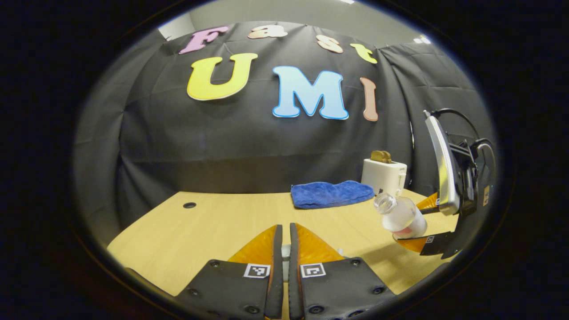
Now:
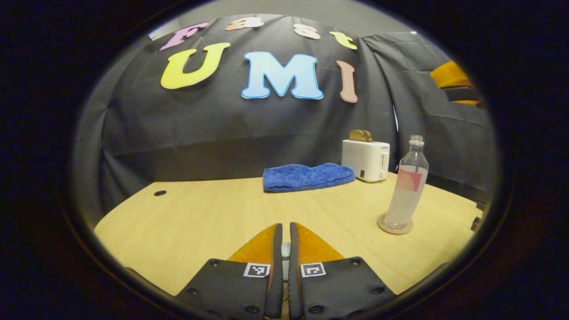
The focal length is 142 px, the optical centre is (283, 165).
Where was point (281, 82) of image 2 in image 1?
[310, 101]
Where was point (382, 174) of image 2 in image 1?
[398, 192]
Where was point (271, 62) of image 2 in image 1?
[300, 79]
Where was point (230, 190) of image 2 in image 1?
[262, 205]
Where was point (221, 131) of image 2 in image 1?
[253, 148]
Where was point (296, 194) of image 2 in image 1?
[324, 211]
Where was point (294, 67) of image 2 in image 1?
[321, 86]
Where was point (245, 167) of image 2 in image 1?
[274, 183]
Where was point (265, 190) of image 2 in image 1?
[295, 207]
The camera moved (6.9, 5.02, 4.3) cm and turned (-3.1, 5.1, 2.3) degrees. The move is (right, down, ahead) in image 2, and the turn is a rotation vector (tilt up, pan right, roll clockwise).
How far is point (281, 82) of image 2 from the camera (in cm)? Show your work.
Same point in image 1: (310, 101)
Lens distortion: too large to triangulate
Depth by eye ≈ 53.6 cm
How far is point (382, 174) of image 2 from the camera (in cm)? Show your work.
Same point in image 1: (398, 192)
Lens distortion: too large to triangulate
Depth by eye ≈ 48.1 cm
